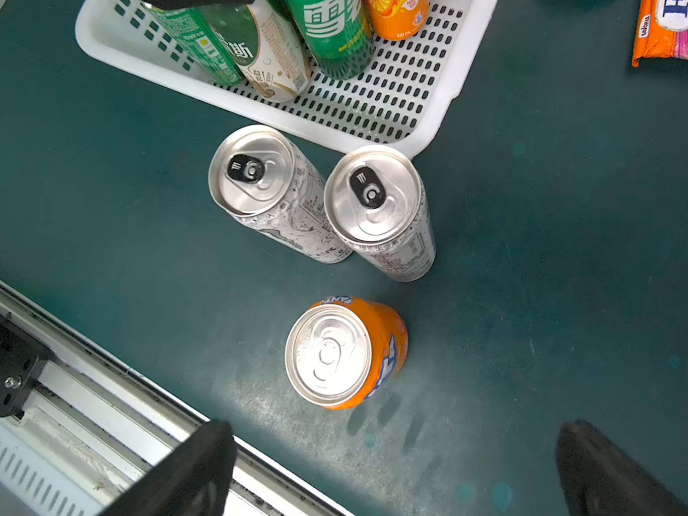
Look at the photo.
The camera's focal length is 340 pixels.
With the gripper as reference, the drink can at (x=346, y=347) sits to the left.
The gap from the gripper tips to the white perforated basket at (x=390, y=106) is around 33 cm.
The approach-axis offset between the TCP and the drink can at (x=346, y=347) is 9 cm.
